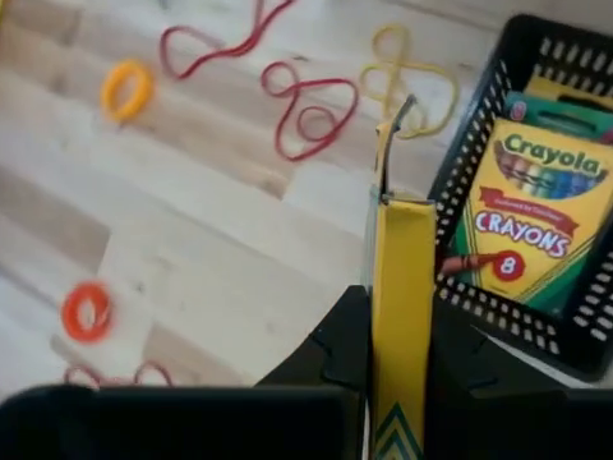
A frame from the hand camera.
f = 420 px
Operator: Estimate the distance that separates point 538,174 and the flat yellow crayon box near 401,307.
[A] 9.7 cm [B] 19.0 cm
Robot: B
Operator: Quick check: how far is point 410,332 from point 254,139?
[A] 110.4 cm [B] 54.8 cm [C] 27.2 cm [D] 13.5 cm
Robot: C
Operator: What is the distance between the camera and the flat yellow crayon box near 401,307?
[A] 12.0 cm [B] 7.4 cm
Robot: B
